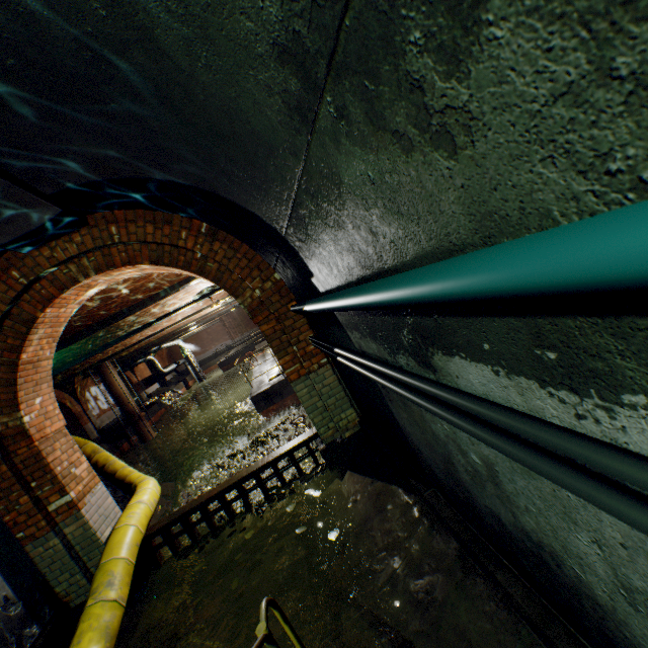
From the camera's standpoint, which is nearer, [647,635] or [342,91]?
[342,91]

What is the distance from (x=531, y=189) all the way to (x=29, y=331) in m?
5.41

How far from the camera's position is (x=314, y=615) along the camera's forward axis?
3.11 m

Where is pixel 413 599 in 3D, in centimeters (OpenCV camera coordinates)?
(70, 215, 253)

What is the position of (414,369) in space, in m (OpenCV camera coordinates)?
(0.47, 0.24, 1.69)

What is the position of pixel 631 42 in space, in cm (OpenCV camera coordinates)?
(35, -32, 37)

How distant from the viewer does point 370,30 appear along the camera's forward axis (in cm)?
65

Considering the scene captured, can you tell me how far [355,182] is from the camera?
1095mm

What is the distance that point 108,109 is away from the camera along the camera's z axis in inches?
78.6

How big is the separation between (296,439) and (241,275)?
2.71 m

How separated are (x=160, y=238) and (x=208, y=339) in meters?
45.8

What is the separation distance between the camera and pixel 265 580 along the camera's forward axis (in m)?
3.80

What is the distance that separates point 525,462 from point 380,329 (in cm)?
104

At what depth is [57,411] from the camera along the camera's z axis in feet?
15.5

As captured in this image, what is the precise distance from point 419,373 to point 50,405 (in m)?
5.38

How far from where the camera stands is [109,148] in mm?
2555

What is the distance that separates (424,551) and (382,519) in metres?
0.72

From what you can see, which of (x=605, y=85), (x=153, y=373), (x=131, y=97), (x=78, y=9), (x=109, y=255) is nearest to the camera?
(x=605, y=85)

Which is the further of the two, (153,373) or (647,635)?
(153,373)

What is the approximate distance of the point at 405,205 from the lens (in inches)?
36.6

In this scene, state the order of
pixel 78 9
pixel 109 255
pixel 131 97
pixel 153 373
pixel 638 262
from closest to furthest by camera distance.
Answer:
pixel 638 262, pixel 78 9, pixel 131 97, pixel 109 255, pixel 153 373

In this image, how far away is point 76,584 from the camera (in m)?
4.17

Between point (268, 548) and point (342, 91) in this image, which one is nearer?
point (342, 91)
